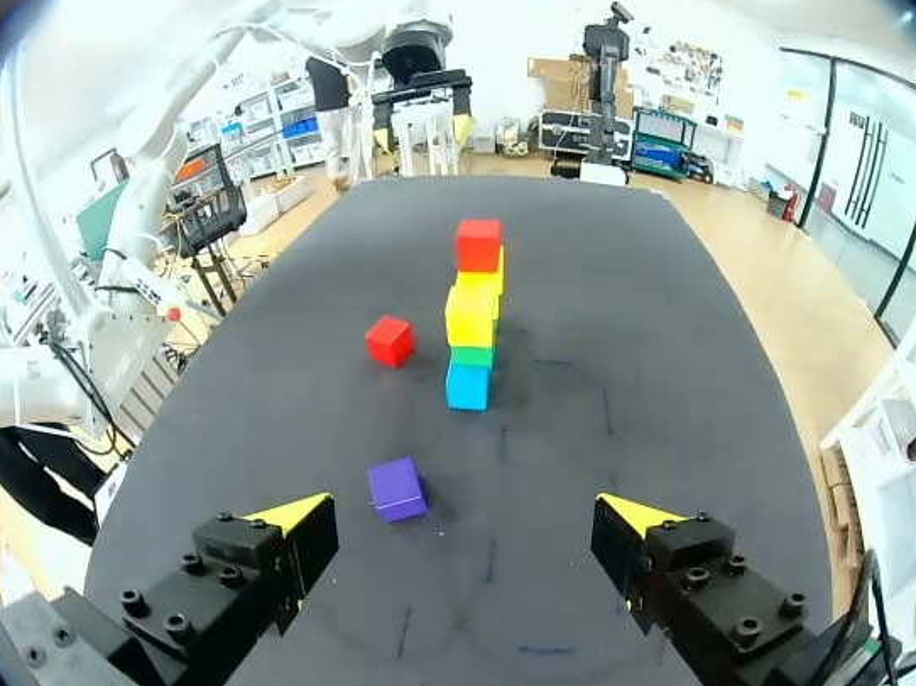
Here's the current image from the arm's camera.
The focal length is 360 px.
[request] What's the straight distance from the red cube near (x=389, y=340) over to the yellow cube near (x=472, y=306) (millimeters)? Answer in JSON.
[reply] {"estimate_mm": 103}
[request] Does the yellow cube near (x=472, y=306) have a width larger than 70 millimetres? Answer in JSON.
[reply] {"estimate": false}
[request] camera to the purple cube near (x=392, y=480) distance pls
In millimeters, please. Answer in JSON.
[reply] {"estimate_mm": 213}
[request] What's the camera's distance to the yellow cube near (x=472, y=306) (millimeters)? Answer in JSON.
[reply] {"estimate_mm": 227}
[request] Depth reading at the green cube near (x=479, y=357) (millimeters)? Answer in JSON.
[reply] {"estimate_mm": 261}
